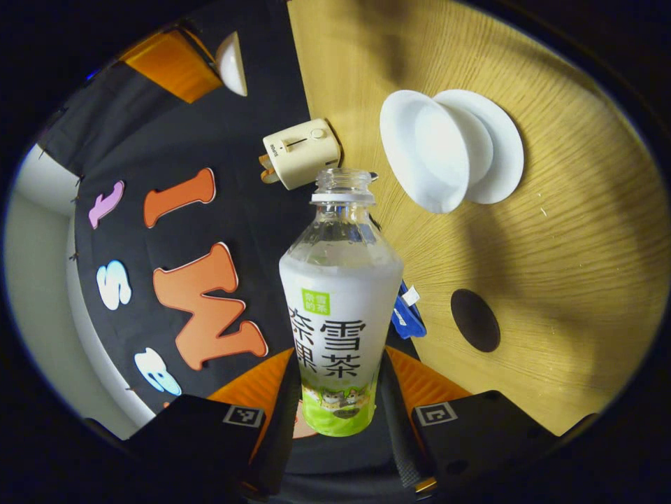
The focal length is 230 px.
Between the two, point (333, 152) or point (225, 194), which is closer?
point (333, 152)

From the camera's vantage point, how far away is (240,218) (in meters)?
0.623

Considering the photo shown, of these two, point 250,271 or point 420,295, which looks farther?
point 250,271

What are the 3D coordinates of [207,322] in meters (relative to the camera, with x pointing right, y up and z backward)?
(-0.362, -0.224, -0.530)

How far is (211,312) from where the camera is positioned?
53.6cm

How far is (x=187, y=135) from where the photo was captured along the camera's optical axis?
533 mm

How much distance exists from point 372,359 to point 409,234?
251 millimetres

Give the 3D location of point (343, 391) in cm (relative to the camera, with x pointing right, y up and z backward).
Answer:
(0.4, -8.1, -9.4)

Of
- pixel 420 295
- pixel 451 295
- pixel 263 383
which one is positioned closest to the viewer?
pixel 263 383

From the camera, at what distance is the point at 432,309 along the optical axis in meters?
0.337

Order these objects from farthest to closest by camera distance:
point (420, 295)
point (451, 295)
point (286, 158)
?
point (286, 158) > point (420, 295) > point (451, 295)

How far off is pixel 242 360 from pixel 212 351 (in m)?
0.099

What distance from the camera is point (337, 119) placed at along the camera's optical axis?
1.257 ft

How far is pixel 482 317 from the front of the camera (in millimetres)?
195

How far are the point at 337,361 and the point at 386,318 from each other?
0.031 m

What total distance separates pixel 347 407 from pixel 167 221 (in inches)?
31.51

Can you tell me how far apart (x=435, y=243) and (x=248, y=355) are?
0.564 m

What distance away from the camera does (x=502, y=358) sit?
0.176 meters

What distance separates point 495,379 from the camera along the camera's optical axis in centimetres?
20.0

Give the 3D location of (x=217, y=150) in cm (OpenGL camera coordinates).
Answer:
(-37.7, 37.1, -57.2)

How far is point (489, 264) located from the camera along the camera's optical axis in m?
0.161

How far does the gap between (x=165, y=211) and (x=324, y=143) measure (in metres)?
0.604

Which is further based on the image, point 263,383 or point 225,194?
point 225,194
